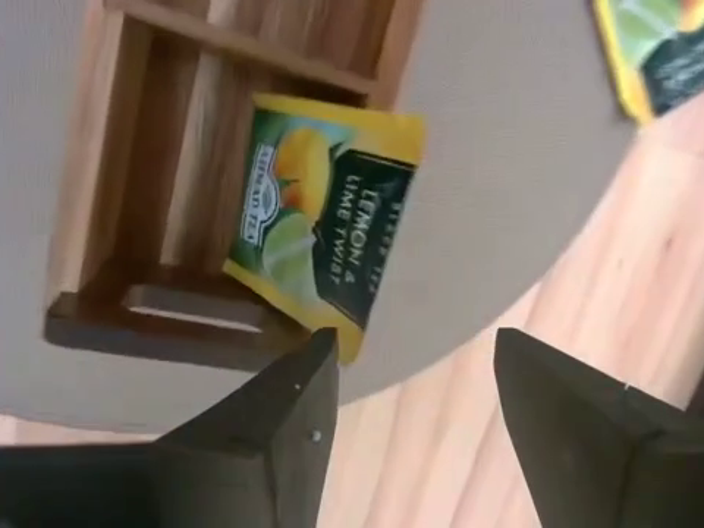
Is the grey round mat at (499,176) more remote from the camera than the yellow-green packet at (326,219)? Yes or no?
Yes

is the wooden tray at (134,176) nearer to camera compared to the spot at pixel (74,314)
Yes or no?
No

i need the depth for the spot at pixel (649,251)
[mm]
231 mm

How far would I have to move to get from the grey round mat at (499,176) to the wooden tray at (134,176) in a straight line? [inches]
6 in

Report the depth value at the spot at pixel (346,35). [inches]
6 in

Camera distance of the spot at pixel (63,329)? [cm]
12 cm

